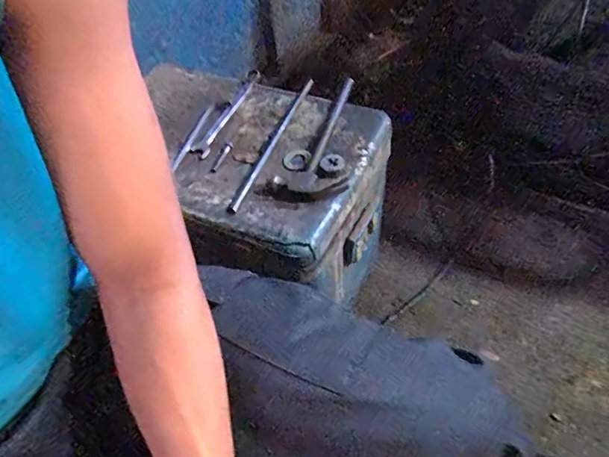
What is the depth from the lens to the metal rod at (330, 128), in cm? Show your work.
Opposite edges: (351, 77), (309, 172)
Actual span across the line of sight ≈ 16.4 cm
Span in pixels = √((351 − 309)² + (172 − 77)²) = 104 px
Focal length ≈ 450 px
Depth = focal length × actual span ÷ span in pixels = 450 × 16.4 ÷ 104 = 71.0 cm
